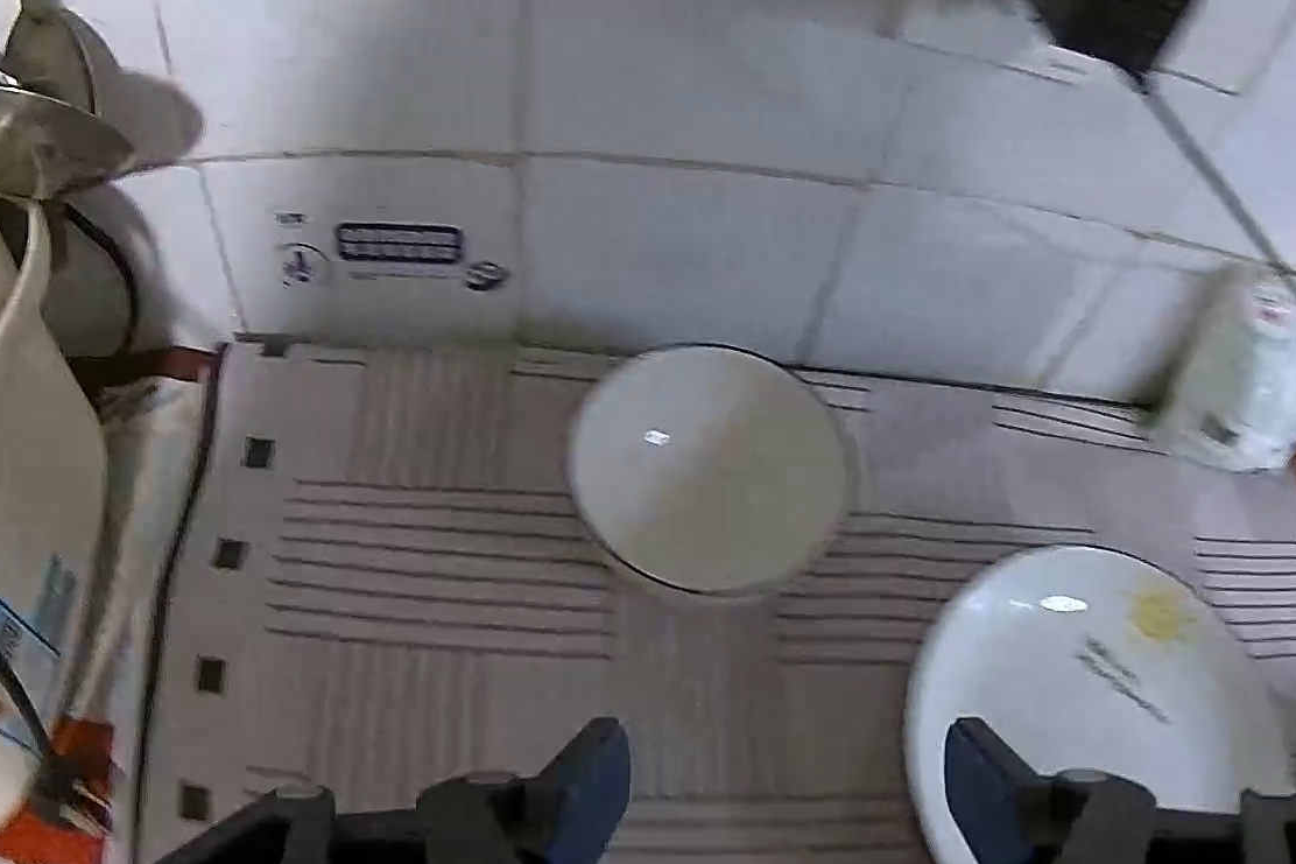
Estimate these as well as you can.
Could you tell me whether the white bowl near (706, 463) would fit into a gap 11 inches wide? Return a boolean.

true

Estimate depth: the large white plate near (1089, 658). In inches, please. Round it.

I'd say 15 inches.

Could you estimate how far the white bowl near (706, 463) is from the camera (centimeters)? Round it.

Looks like 39 centimeters.

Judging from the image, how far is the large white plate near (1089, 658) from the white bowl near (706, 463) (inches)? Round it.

Roughly 8 inches.

